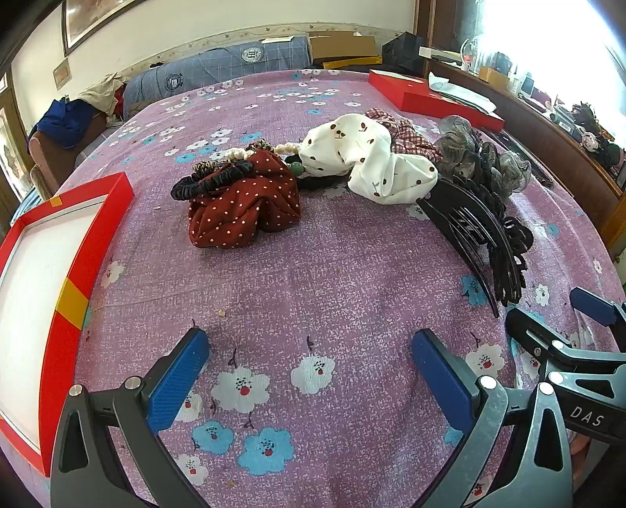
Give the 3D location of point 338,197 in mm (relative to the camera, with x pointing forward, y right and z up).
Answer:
(174, 20, 48)

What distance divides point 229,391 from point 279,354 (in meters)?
0.030

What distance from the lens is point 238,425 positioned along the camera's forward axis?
8.6 centimetres

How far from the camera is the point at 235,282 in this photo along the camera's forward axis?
131 millimetres

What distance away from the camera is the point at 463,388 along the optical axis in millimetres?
60

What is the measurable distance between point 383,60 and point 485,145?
1198mm

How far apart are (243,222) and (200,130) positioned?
0.791 feet

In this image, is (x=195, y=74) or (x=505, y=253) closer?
(x=505, y=253)

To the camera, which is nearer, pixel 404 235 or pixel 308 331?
pixel 308 331

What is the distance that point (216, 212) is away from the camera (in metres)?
0.128

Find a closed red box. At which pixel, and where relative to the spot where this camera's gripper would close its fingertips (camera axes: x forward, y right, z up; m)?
(430,98), offset (0.160, 0.196, 0.301)

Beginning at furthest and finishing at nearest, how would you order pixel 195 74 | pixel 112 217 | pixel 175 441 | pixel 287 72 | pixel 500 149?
1. pixel 195 74
2. pixel 287 72
3. pixel 500 149
4. pixel 112 217
5. pixel 175 441

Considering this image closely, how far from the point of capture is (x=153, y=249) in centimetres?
14.5

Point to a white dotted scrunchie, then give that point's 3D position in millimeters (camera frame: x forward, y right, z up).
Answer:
(372,160), at (114, 32, 52)

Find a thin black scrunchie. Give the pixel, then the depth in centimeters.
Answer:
[213,182], 13.3 centimeters

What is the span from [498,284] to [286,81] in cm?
55.7

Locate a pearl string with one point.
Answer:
(250, 152)

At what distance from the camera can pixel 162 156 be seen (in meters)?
0.231

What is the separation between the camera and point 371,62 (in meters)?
0.875

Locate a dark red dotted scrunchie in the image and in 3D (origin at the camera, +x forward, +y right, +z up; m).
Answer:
[245,211], at (0.130, -0.037, 0.028)

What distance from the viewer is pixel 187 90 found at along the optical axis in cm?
112.1

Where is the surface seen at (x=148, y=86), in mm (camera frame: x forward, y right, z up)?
(1061, -1154, 1235)
